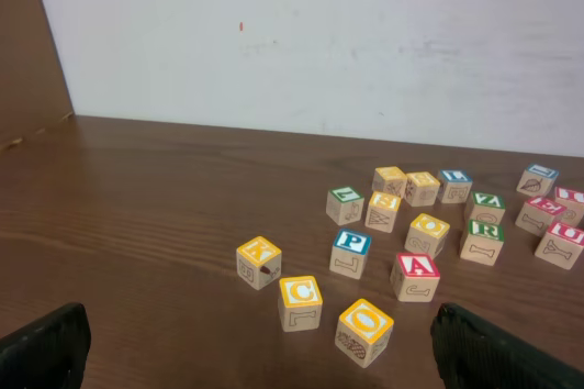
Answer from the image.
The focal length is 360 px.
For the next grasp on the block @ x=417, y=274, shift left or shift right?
Right
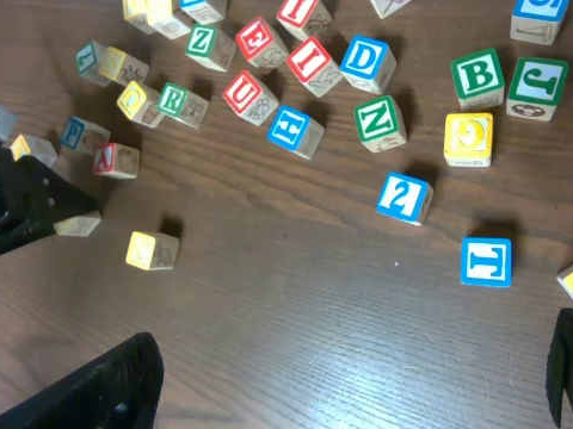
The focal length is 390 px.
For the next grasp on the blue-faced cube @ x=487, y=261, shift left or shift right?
Right
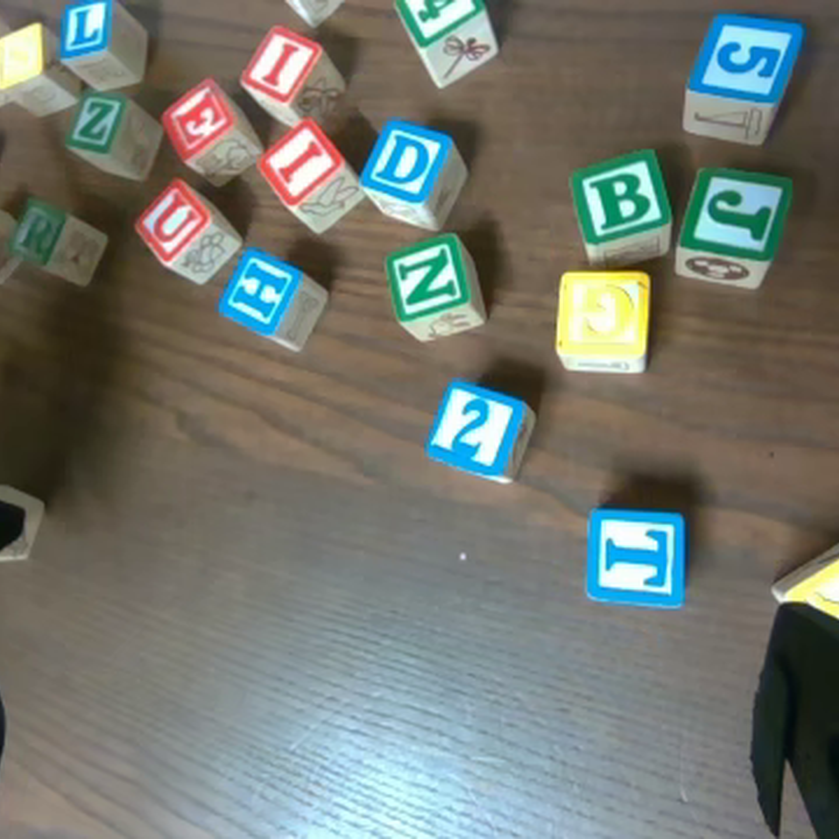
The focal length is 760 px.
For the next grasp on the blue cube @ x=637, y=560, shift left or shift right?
Right
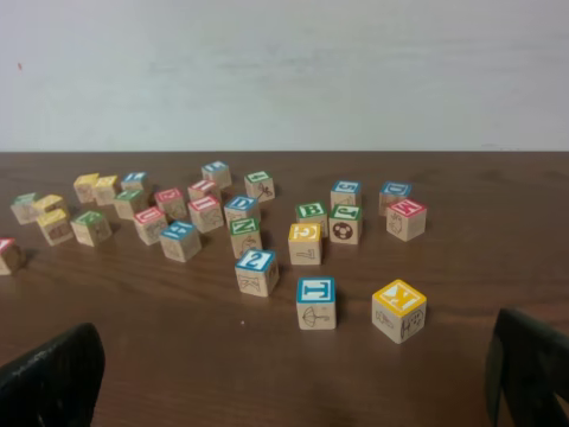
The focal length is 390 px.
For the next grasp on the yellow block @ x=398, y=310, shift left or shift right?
Right
